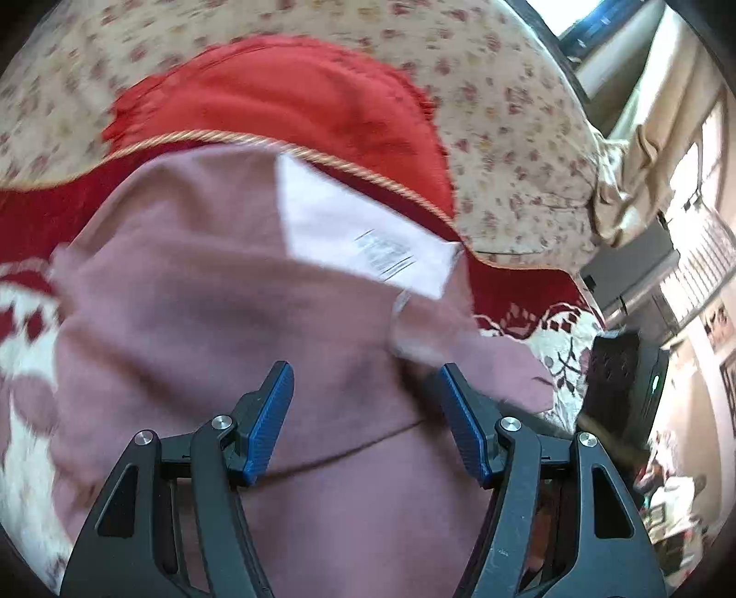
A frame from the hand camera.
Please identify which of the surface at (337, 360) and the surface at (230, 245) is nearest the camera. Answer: surface at (230, 245)
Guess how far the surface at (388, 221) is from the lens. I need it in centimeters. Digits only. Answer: 21.6
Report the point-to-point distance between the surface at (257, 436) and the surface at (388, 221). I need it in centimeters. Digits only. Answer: 18.2
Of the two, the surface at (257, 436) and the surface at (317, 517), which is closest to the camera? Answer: surface at (257, 436)
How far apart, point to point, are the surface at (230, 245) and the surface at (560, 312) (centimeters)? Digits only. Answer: 62.8
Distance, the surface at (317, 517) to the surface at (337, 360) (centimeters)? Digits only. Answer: 9.7
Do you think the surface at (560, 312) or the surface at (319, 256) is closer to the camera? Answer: surface at (319, 256)
